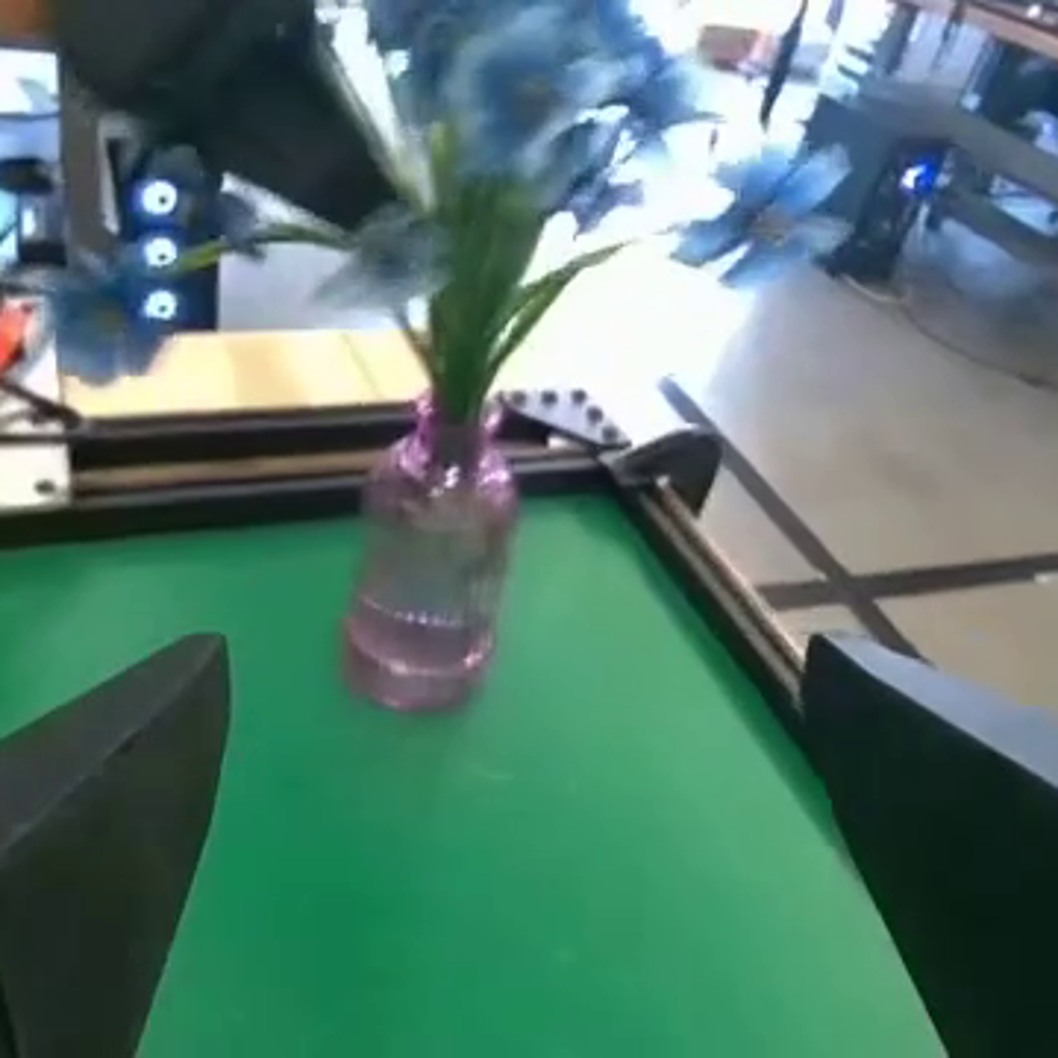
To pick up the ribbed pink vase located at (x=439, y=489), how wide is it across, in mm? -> 54
